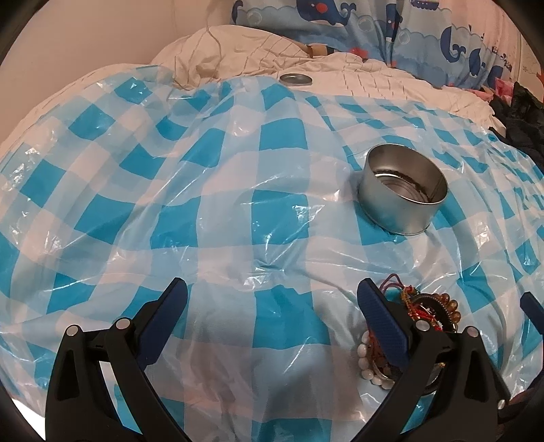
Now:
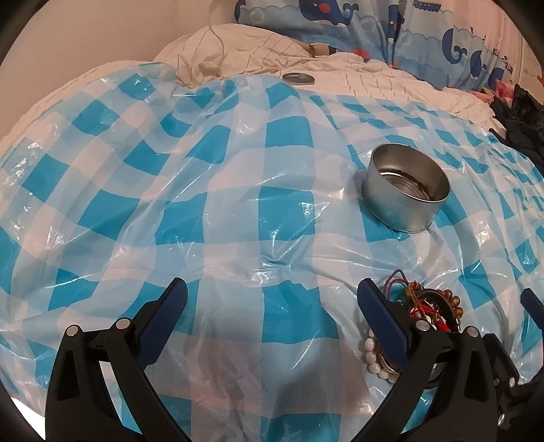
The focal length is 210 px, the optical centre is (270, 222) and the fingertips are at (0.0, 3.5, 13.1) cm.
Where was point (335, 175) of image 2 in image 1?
[330, 177]
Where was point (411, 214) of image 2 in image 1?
[408, 216]
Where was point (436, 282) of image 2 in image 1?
[433, 285]
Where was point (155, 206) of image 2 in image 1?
[151, 209]
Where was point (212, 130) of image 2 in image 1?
[207, 133]
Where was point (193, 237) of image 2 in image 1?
[188, 241]
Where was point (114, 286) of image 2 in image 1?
[111, 290]
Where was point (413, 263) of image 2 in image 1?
[409, 266]
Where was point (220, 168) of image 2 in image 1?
[215, 171]
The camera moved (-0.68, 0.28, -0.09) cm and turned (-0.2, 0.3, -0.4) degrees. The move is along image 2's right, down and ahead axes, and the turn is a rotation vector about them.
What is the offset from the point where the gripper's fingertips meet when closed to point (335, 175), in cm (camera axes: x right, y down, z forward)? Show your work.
Same point in image 1: (330, 177)
Lens distortion: small
Corrected for the turn = (330, 177) rotated by (0.2, -0.3, 0.4) degrees = (329, 177)
Disparity in x = 329 − 335 = -6 px, too small to triangulate
Estimated depth ≈ 22.6 cm
Right of the camera ≈ 7.4 cm
Down from the camera ≈ -5.3 cm
From the fingertips = (right, down, depth) − fingertips = (7.4, -5.3, 22.6) − (0.0, 3.5, 13.1) = (7.4, -8.8, 9.5) cm
If I closed now, would that point be between the fingertips? no
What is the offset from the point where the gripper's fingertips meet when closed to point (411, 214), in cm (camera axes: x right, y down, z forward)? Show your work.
Same point in image 1: (408, 216)
Lens distortion: too large to triangulate
Estimated depth ≈ 17.0 cm
Right of the camera ≈ 13.7 cm
Down from the camera ≈ -0.7 cm
From the fingertips = (right, down, depth) − fingertips = (13.7, -0.7, 17.0) − (0.0, 3.5, 13.1) = (13.7, -4.2, 3.9) cm
If I closed now, would that point be between the fingertips? no
